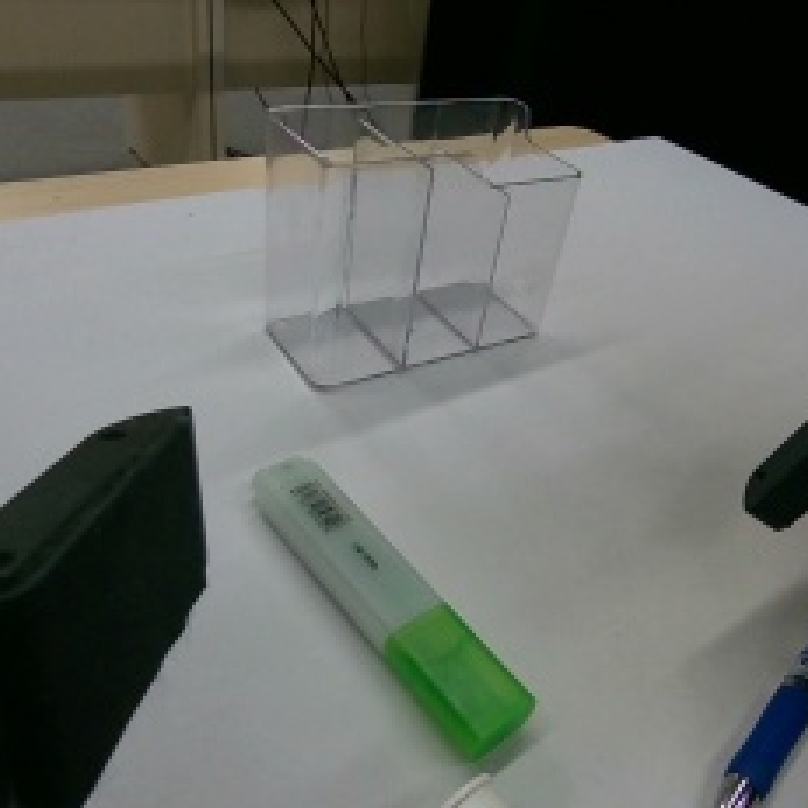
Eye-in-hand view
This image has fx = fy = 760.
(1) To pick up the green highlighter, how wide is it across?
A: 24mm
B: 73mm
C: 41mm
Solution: A
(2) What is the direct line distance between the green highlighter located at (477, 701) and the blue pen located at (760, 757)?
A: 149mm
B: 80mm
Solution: B
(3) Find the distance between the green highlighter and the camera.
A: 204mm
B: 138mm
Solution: A
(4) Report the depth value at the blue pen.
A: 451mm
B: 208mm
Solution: B
